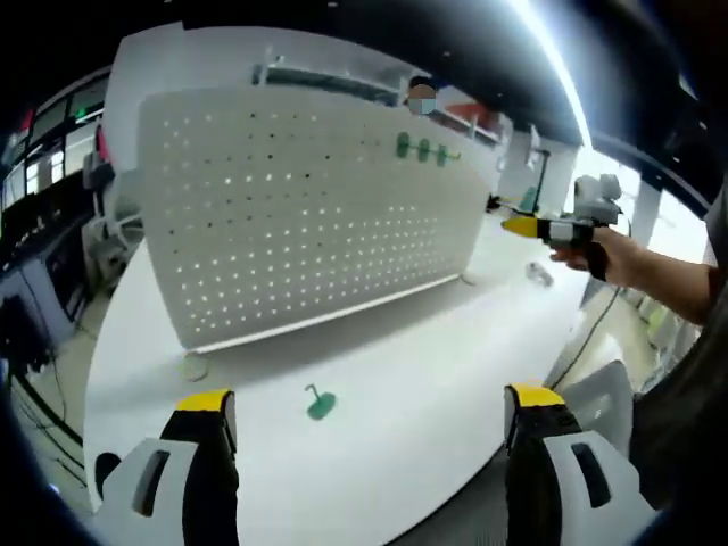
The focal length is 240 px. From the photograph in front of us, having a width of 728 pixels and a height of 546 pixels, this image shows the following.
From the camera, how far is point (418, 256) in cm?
51.0

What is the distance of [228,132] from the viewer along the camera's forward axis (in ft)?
0.657

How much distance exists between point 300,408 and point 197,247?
24.6 centimetres

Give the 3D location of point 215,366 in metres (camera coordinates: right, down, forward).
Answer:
(-0.233, 0.136, 0.300)

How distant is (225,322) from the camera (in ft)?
1.045

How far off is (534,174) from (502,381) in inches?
208.18

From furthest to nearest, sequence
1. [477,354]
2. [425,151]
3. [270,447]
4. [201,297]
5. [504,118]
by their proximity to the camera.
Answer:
1. [504,118]
2. [477,354]
3. [425,151]
4. [201,297]
5. [270,447]

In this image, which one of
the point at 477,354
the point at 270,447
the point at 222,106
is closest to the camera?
the point at 222,106

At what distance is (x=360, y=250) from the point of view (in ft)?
1.337

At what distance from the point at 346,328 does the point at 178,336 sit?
0.962 ft

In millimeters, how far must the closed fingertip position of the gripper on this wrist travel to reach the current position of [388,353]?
280

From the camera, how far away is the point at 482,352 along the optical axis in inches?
16.34

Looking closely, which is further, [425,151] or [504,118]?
[504,118]

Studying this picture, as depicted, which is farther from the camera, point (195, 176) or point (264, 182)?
point (264, 182)

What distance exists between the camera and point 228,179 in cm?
23.0

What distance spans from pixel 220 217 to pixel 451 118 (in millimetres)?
3903

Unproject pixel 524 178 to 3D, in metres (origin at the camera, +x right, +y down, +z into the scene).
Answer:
(3.333, -2.121, 4.001)

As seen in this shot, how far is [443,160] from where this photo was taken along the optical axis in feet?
1.348

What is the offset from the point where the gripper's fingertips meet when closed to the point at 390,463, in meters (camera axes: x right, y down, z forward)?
(0.030, 0.171, 0.102)

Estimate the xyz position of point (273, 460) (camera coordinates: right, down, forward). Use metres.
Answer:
(-0.109, 0.211, 0.206)

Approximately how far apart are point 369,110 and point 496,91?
170.82 inches

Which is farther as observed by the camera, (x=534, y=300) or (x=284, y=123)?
(x=534, y=300)

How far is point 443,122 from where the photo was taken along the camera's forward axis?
10.441ft

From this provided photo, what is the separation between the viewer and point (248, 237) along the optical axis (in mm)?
283

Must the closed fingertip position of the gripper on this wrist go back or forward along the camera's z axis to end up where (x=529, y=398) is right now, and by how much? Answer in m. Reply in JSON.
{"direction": "back", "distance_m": 0.050}

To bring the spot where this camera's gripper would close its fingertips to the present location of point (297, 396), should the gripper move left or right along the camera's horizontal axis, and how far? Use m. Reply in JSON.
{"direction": "left", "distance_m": 0.094}

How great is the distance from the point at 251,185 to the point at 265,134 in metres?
0.065
